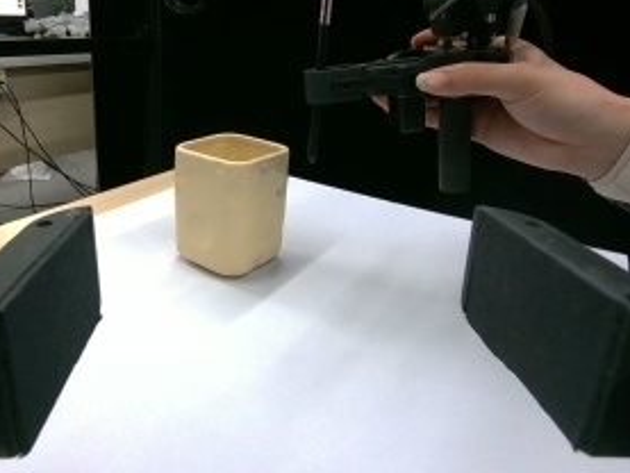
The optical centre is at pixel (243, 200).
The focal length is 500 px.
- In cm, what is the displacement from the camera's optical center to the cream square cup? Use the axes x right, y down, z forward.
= [-1.0, -2.4, 40.4]
